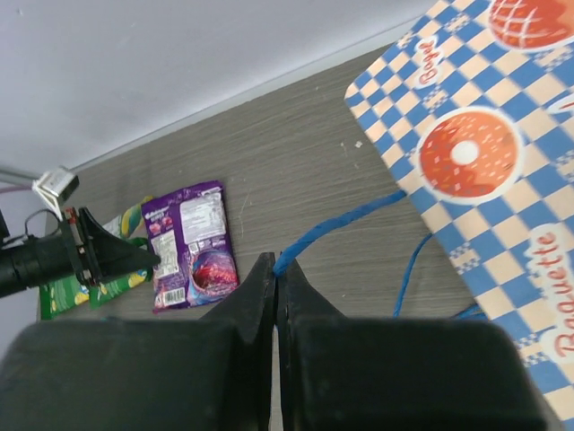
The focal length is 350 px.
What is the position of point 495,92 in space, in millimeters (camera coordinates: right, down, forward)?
(110, -65, 179)

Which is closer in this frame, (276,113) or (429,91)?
(429,91)

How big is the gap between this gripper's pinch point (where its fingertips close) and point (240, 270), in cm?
30.4

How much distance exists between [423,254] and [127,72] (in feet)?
1.40

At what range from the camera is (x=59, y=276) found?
42.7 cm

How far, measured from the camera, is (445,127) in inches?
7.42

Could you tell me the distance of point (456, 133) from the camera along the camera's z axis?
18.4 centimetres

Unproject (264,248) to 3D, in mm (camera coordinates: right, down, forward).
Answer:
(-22, 35, 431)

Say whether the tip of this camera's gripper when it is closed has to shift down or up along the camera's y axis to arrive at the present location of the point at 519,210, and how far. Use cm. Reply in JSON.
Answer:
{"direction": "up", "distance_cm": 2.2}

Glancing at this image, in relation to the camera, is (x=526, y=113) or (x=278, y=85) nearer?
(x=526, y=113)

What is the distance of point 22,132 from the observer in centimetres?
59.9

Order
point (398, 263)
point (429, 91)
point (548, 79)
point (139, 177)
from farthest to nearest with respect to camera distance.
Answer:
1. point (139, 177)
2. point (398, 263)
3. point (429, 91)
4. point (548, 79)

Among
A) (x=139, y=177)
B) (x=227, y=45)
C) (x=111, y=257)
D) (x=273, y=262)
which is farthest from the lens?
(x=139, y=177)

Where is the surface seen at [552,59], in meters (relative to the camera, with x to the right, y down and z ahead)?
(0.132, -0.078, 0.170)

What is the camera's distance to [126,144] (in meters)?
0.64

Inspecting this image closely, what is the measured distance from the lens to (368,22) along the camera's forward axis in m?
0.39

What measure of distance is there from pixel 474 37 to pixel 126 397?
0.766 feet

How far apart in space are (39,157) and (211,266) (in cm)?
50.1

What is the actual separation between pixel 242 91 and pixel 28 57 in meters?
0.26

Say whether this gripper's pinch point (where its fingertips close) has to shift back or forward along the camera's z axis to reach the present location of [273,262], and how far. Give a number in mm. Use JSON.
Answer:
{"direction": "back", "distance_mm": 19}

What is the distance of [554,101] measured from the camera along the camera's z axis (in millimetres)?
163

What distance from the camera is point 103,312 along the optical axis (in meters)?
0.58

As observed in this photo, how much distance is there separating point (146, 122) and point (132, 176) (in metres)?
0.10

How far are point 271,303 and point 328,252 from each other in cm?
29.5

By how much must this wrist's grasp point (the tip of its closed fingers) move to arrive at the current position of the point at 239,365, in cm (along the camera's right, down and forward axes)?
(-0.4, 0.1, -10.3)

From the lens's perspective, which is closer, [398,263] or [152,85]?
[398,263]

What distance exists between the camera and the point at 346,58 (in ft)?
1.36
